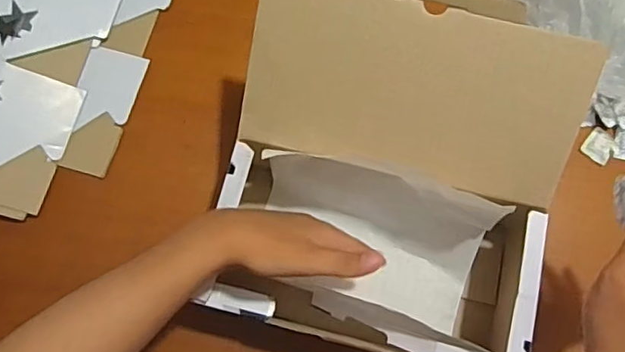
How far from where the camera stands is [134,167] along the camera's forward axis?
0.579 meters

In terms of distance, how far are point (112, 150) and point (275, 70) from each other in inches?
9.00

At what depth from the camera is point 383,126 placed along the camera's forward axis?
0.465 metres

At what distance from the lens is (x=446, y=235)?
537 millimetres

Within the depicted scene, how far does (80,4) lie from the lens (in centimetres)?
59.6

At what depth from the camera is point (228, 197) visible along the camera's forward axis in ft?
1.557

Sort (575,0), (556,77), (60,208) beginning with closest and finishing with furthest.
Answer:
(556,77) < (575,0) < (60,208)

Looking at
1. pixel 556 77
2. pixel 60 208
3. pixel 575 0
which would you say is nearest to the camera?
pixel 556 77

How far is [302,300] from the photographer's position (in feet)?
1.735

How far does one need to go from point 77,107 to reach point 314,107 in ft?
0.929

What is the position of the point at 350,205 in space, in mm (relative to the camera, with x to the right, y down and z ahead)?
(38, 30, 557)

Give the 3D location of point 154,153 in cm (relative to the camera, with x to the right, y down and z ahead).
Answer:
(-17.0, -2.5, 58.5)

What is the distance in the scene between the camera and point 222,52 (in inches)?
24.15

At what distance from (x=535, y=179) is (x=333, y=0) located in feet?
0.741

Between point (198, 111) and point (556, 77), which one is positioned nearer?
point (556, 77)

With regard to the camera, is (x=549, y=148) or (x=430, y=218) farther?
(x=430, y=218)

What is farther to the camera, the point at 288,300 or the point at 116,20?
the point at 116,20

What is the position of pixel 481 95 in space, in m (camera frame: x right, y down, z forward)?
(0.139, -0.067, 0.449)

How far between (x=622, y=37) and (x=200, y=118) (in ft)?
1.404

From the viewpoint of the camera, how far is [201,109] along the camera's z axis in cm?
59.8

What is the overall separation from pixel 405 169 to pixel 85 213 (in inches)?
13.16

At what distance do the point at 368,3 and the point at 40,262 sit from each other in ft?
1.368

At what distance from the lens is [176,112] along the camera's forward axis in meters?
0.595
